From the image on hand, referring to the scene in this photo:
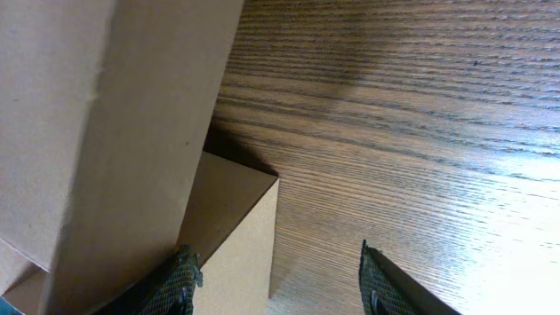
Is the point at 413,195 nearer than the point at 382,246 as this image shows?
Yes

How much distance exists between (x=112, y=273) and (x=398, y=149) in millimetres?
115

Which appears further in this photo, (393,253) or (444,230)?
(393,253)

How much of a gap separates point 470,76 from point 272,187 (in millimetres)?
105

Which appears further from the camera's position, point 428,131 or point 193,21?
point 428,131

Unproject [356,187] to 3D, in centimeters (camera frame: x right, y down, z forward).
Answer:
(3.9, 1.5, 14.8)

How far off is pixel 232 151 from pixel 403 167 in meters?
0.096

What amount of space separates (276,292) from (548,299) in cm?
16.4

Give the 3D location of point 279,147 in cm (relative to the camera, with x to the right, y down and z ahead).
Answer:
(0.0, -0.5, 15.7)

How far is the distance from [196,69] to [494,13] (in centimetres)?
9.6

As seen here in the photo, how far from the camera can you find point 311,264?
193 millimetres

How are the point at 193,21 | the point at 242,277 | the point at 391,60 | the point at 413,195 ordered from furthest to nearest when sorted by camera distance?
the point at 242,277
the point at 413,195
the point at 391,60
the point at 193,21

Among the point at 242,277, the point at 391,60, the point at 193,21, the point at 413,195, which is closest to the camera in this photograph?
the point at 193,21

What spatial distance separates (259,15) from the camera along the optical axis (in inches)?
5.00

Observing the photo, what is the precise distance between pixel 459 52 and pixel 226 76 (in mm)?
104

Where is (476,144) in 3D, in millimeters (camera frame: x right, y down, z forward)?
(78, -5, 113)

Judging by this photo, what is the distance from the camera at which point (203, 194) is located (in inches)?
5.63

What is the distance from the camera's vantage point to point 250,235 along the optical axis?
15.0 centimetres

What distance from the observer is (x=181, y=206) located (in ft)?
0.269

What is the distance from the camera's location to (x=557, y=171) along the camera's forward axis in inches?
4.16

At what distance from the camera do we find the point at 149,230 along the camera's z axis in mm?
73

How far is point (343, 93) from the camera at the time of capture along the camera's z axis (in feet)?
0.418

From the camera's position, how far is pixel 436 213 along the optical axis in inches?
5.31
